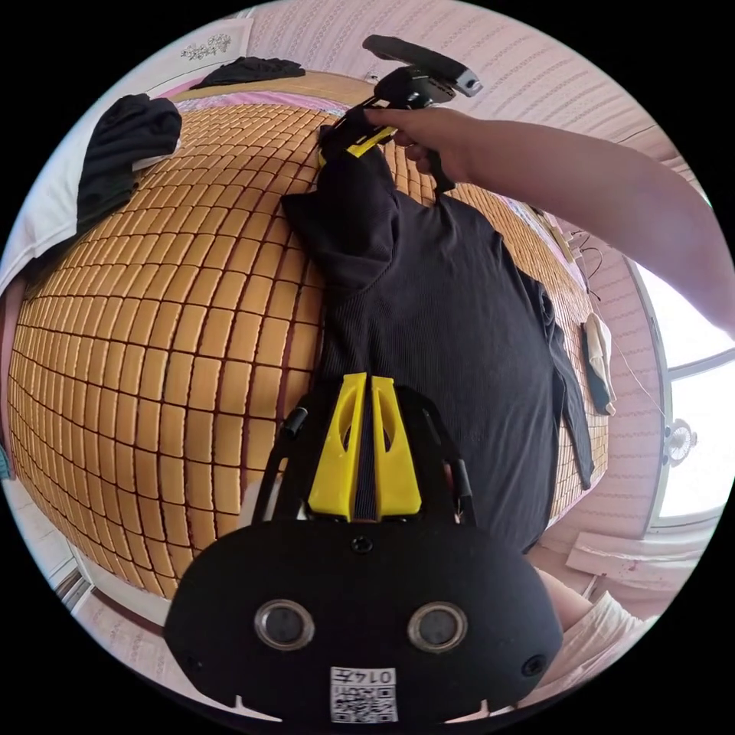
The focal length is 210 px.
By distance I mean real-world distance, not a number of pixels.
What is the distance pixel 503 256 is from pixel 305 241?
36.4 cm

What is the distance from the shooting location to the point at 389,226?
211 millimetres

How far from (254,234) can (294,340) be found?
12.3 centimetres

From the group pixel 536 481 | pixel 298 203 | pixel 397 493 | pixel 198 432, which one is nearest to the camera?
pixel 397 493

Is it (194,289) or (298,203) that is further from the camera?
(298,203)

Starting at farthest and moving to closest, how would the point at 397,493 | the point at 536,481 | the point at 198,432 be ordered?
the point at 536,481, the point at 198,432, the point at 397,493

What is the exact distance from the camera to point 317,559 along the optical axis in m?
0.041

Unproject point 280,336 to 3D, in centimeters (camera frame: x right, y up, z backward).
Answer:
(-7.5, 3.2, -16.8)

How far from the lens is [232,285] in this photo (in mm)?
156

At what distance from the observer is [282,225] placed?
0.599 feet

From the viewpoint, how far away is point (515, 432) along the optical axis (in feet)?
0.857

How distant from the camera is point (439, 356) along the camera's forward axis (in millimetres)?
225

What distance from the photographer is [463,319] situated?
253mm

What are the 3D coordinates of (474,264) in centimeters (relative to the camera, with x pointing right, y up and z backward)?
(16.1, 17.3, -28.9)

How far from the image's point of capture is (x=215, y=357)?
0.143m

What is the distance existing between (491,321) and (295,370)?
27.1 cm

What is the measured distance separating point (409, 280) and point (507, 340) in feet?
0.597

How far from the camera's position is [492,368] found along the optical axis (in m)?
0.260

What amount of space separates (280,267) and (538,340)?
0.426m

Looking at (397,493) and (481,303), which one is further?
(481,303)

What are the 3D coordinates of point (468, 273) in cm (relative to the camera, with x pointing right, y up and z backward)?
(14.4, 14.9, -27.8)

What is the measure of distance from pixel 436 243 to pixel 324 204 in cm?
16.2

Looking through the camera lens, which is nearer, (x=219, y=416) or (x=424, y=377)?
(x=219, y=416)
